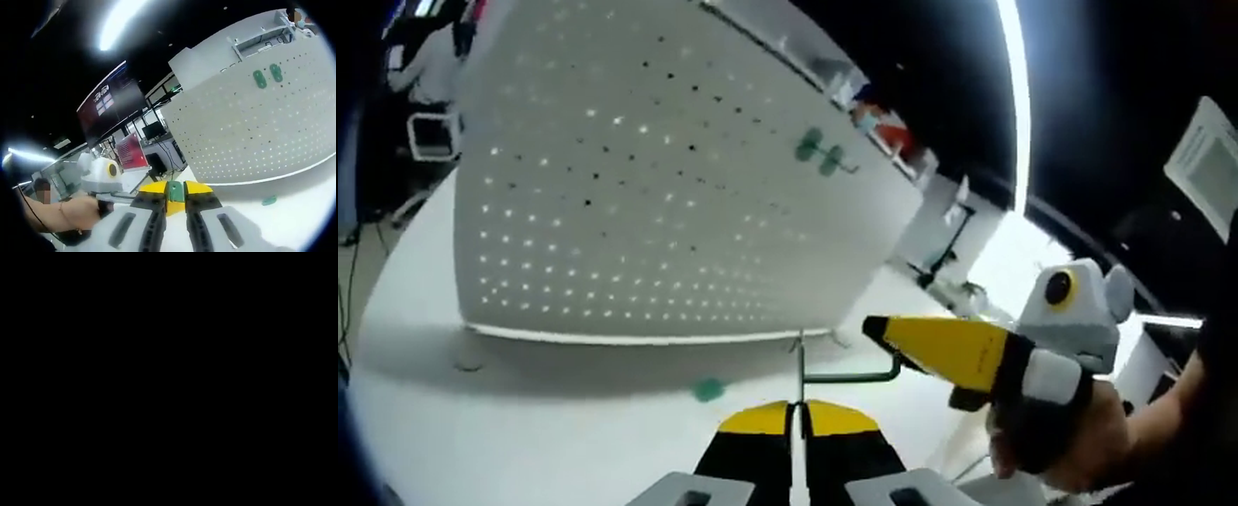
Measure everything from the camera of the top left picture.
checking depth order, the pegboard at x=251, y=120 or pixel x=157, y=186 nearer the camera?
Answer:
It's pixel x=157, y=186.
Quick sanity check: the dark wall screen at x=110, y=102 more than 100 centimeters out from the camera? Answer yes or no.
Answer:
No.
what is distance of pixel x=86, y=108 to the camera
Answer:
It's 62.7 centimeters away.
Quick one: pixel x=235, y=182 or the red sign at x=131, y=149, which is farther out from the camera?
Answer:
The red sign at x=131, y=149, it's more distant.
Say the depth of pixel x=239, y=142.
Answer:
About 27.9 centimeters from the camera.
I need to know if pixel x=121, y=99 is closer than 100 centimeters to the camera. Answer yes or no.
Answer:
Yes.
